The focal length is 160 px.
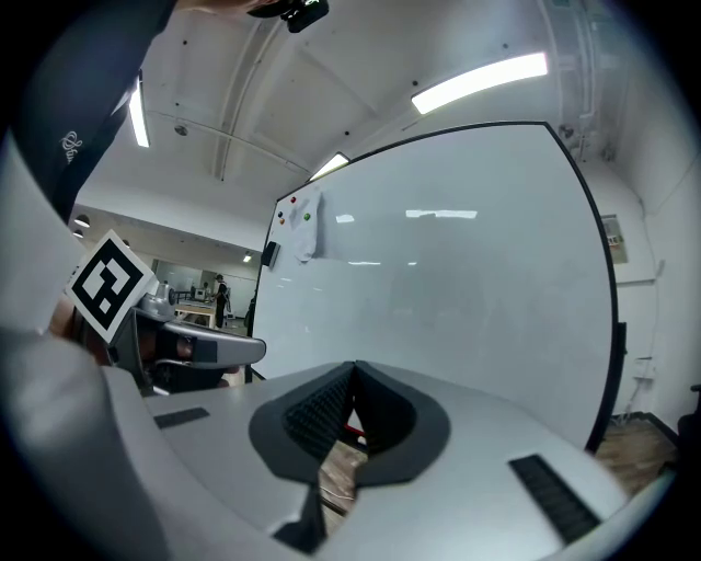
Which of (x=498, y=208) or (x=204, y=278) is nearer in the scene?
(x=498, y=208)

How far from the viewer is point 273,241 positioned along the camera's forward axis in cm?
75.5

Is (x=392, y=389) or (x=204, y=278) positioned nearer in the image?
(x=392, y=389)

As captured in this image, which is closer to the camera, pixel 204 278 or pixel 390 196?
pixel 390 196

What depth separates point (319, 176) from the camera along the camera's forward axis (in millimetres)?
657

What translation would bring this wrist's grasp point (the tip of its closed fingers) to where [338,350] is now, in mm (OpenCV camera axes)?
(-30, 142, 330)

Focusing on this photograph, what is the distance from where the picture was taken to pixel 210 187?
7.246 feet

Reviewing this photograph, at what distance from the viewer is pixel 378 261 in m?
0.426

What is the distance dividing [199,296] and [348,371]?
18.880 ft

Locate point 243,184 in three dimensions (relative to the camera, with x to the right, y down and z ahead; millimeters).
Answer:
(-2014, -1766, 2493)

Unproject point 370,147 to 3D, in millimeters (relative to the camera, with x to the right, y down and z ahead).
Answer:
(230, -1655, 1735)

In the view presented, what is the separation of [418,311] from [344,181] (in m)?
0.518

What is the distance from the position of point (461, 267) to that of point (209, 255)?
18.052ft

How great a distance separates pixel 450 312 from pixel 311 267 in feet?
1.441

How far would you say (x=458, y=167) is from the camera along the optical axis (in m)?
0.344

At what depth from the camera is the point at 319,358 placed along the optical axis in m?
0.469

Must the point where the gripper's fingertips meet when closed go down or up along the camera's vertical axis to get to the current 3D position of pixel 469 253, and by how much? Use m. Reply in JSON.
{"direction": "up", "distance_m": 0.109}

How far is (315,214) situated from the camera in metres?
0.591

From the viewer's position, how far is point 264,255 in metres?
0.693

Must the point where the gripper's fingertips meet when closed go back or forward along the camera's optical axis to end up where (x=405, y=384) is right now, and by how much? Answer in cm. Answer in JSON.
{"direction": "back", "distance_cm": 3.2}

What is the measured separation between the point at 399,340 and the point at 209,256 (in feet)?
17.714

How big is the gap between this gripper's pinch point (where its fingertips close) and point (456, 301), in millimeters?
300

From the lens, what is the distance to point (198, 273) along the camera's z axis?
3.745 m

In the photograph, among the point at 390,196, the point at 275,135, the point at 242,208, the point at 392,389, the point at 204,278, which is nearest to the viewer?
the point at 392,389

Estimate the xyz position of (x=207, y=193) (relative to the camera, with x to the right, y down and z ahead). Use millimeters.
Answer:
(-2593, -1549, 2194)

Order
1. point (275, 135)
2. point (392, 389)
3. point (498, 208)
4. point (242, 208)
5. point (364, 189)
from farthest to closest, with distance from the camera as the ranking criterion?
point (242, 208) > point (275, 135) > point (364, 189) > point (498, 208) > point (392, 389)
